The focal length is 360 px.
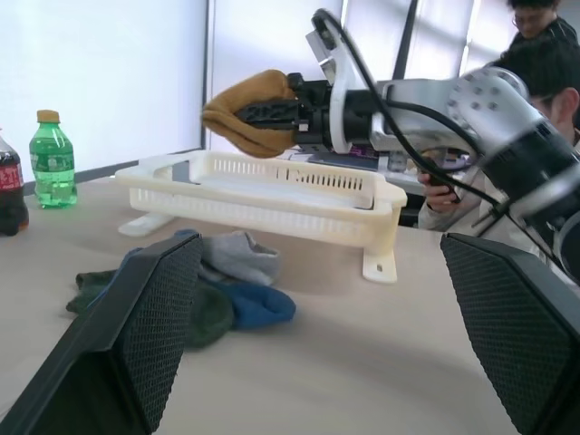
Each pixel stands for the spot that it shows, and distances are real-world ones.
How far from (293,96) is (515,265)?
256mm

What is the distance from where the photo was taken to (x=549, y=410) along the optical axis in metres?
0.062

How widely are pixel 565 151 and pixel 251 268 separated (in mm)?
306

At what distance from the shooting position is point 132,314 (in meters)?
0.062

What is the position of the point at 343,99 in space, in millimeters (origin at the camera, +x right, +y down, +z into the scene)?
(42, -96, 282)

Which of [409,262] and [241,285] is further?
[409,262]

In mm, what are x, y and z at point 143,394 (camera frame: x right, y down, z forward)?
(-27, 32, 65)

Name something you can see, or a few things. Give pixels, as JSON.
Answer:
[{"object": "cream-white basket", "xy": [273, 194]}]

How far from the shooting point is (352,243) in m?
0.412

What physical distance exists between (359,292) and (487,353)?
356 millimetres

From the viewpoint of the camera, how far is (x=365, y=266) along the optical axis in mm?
487

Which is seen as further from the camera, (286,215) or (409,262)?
(409,262)

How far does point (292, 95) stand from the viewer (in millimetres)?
299

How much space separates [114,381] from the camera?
5.9 centimetres

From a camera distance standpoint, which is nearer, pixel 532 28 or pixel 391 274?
pixel 391 274

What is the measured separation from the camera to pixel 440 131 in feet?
0.901

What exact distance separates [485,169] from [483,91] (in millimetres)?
60

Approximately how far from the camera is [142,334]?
0.211 ft
